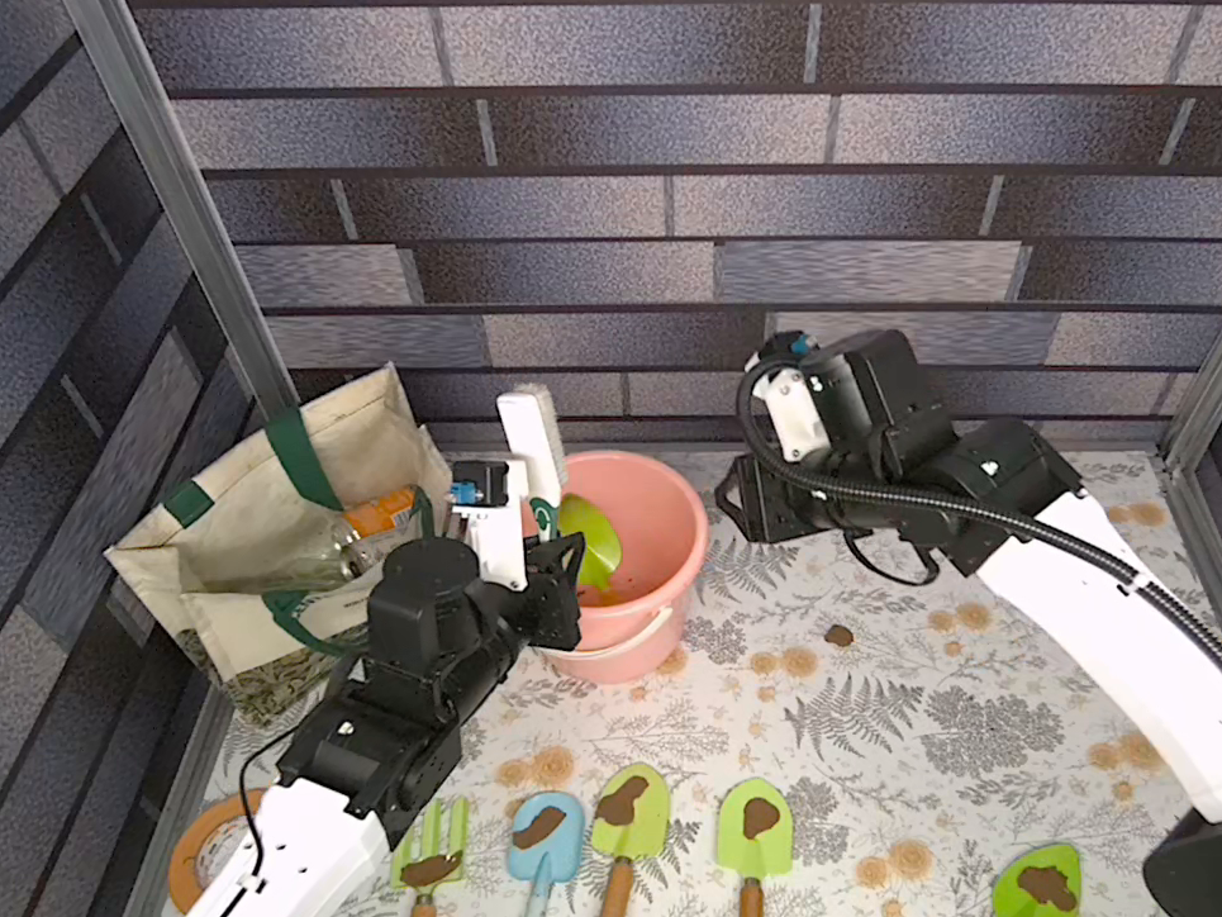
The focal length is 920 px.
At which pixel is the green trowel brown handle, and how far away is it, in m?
(631, 816), 0.911 m
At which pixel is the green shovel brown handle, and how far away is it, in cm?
(755, 822), 90.9 cm
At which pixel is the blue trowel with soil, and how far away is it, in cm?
(546, 835), 89.4 cm
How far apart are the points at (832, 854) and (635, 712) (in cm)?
25.0
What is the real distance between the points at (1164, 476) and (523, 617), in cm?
97.2
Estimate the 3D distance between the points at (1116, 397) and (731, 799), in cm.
75.2
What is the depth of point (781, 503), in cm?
65.9
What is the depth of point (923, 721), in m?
0.98
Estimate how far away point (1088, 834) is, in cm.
90.4
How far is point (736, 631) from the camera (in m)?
1.06
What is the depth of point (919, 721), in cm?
98.4
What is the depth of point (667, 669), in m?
1.01
